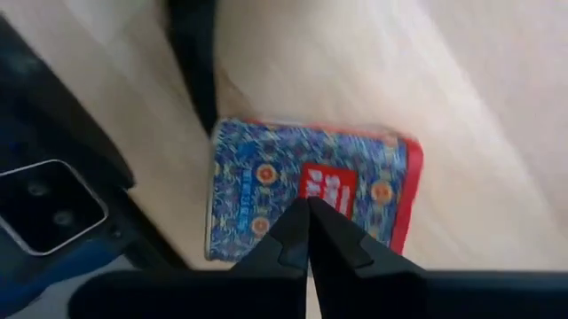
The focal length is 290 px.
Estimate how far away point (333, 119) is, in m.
0.153
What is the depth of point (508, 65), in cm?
13.7
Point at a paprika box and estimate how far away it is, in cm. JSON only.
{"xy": [280, 162], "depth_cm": 11.4}
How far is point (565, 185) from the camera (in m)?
0.147
